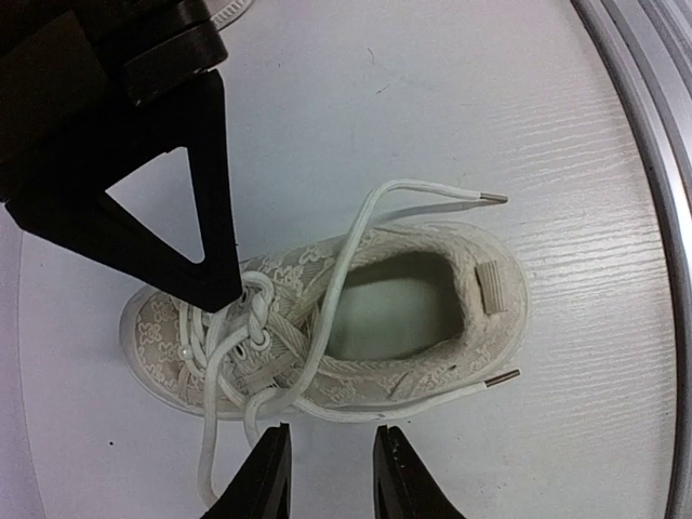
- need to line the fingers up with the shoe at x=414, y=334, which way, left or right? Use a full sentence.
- The shoe at x=414, y=334 is positioned to the gripper's right.
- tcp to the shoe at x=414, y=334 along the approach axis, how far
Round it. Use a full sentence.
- Moving straight along its axis, the tool tip reaches the level of the shoe at x=414, y=334 after 6 cm.
